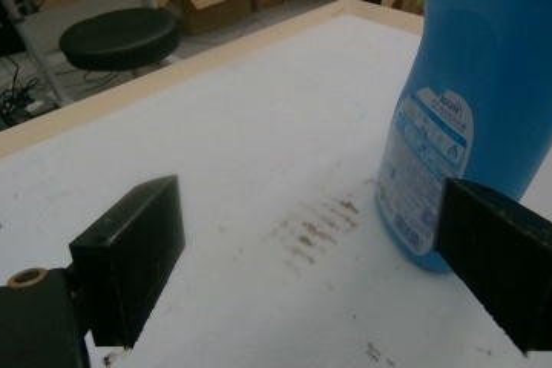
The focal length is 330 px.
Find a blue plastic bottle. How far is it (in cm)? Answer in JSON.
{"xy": [509, 51], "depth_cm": 11.9}
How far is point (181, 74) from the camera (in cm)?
42.9
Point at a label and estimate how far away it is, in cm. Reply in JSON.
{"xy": [433, 126], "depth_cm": 16.4}
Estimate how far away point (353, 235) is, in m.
0.232
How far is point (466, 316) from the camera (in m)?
0.188
